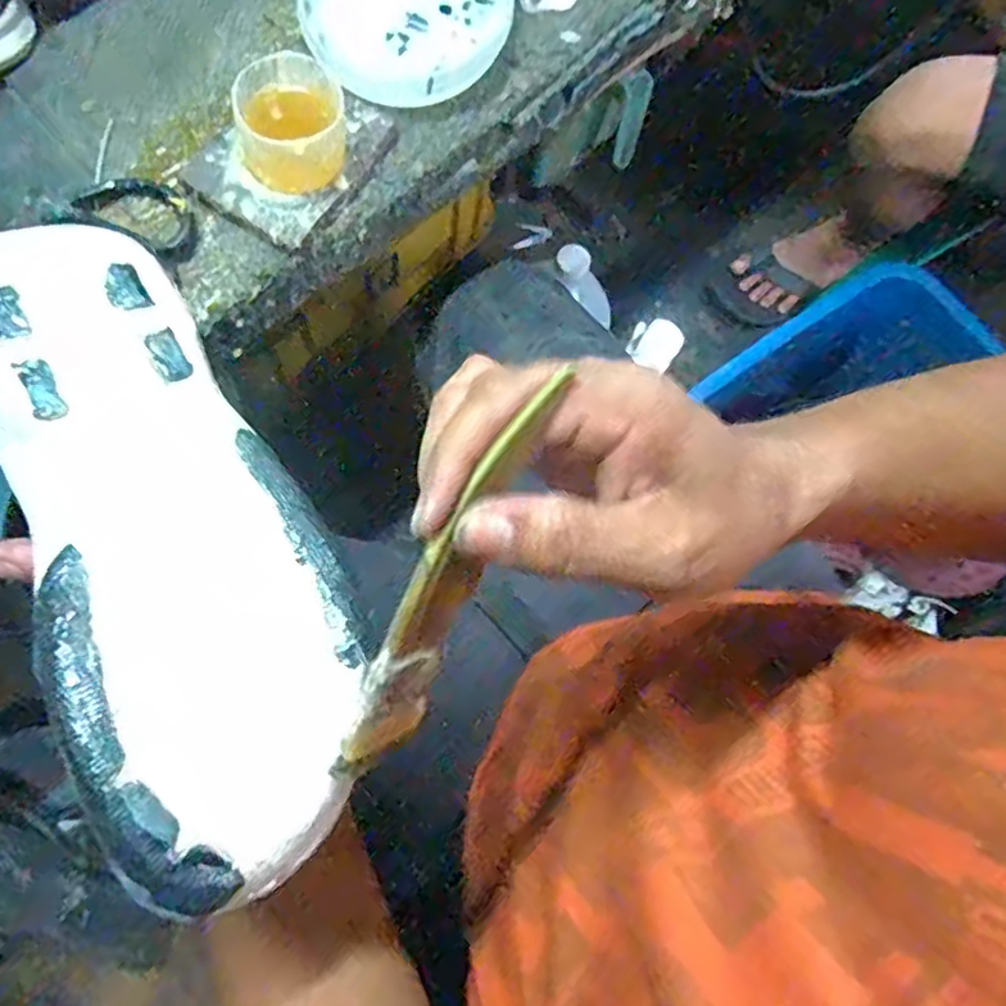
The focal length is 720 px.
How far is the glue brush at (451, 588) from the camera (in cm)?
21.8
